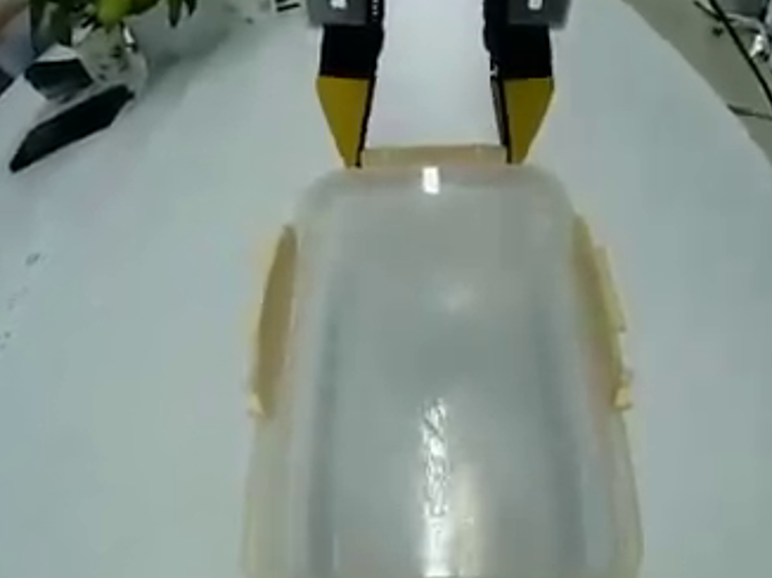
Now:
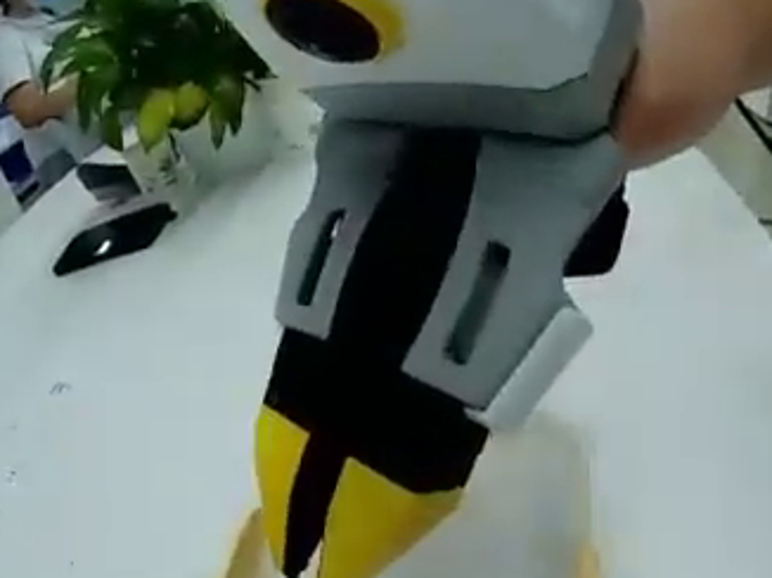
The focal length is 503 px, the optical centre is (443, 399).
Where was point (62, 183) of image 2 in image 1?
[7, 93]
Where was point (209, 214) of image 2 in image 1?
[168, 89]
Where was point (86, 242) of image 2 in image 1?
[39, 138]
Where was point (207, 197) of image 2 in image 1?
[163, 75]
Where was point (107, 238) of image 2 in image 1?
[61, 129]
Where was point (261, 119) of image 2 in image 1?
out of view
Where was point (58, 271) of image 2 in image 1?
[14, 167]
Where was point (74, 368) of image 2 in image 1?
[46, 243]
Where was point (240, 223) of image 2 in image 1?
[202, 92]
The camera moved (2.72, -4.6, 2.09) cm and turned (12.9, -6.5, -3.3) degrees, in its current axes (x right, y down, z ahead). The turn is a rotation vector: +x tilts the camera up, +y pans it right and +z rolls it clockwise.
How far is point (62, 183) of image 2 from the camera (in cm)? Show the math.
Match in image 1: (7, 93)
Lens distortion: too large to triangulate
Estimated depth ≈ 78.1 cm
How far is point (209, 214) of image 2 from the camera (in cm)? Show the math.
Match in image 1: (168, 89)
Lens distortion: too large to triangulate
Estimated depth ≈ 48.2 cm
